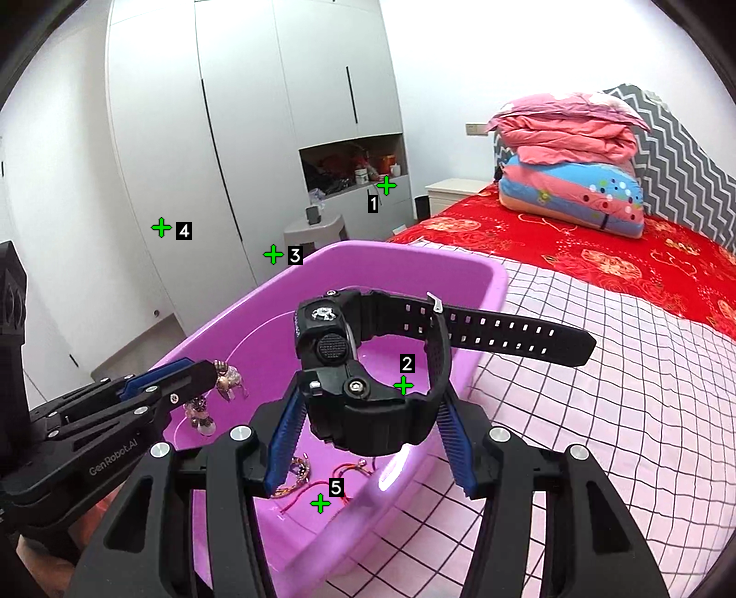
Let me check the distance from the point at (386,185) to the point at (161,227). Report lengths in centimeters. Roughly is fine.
166
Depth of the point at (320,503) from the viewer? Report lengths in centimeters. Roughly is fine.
27
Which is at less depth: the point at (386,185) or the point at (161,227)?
point at (161,227)
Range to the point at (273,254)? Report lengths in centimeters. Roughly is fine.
163
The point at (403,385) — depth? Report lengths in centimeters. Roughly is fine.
40
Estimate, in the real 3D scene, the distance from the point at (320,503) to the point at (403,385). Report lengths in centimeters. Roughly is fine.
20
